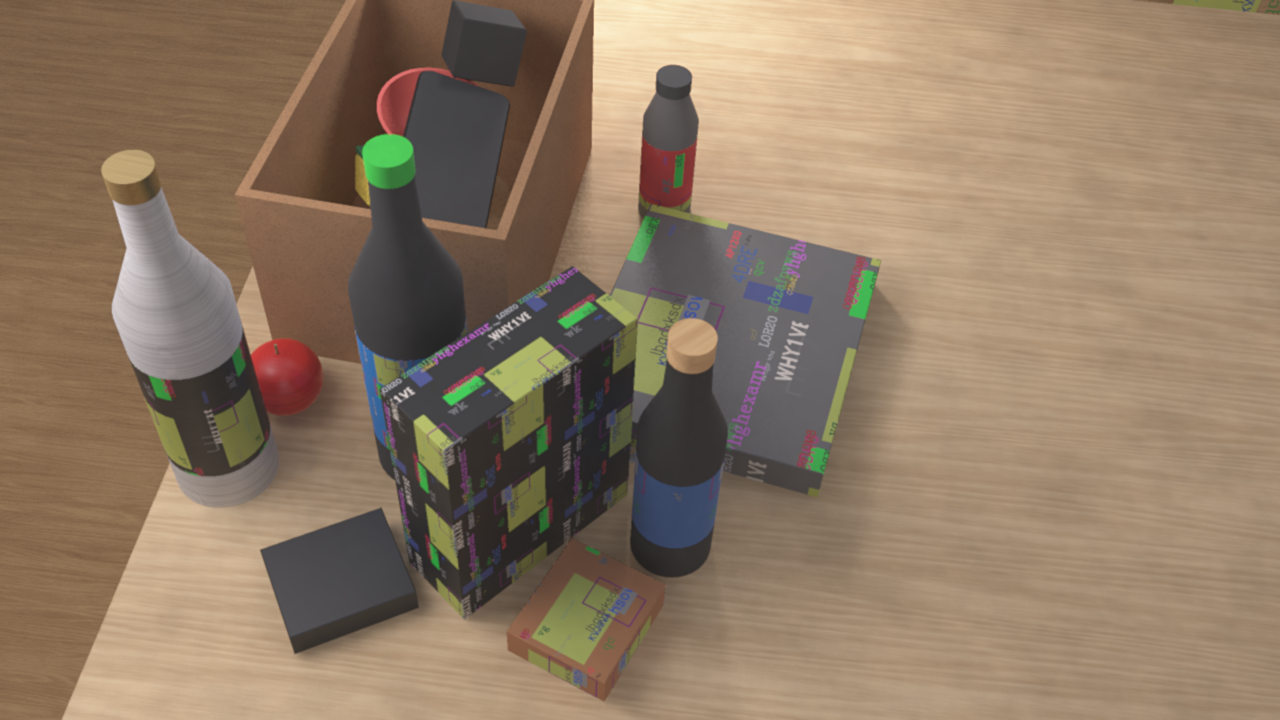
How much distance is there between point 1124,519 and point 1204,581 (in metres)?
0.07

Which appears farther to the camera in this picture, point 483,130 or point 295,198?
point 483,130

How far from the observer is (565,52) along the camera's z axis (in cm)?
108.1

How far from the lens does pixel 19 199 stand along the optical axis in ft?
7.13

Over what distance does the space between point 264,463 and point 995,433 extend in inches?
22.29

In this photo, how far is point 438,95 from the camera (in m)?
1.07

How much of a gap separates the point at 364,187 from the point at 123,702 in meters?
0.43

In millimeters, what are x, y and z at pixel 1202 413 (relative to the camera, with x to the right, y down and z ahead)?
(458, 44, 1085)

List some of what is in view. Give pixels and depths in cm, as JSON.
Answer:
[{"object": "block", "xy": [483, 43], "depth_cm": 108.0}, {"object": "bottle", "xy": [679, 458], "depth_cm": 85.6}]

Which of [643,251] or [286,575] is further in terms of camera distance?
[643,251]

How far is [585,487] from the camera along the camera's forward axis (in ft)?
3.11

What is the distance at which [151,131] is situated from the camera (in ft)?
7.52

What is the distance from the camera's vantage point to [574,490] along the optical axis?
938 millimetres

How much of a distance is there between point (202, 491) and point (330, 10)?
1.76 m

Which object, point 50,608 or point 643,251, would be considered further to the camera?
point 50,608

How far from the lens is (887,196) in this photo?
1.24 m

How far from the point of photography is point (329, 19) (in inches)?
99.06

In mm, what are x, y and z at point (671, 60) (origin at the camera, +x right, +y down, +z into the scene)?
(32, -304, 1355)
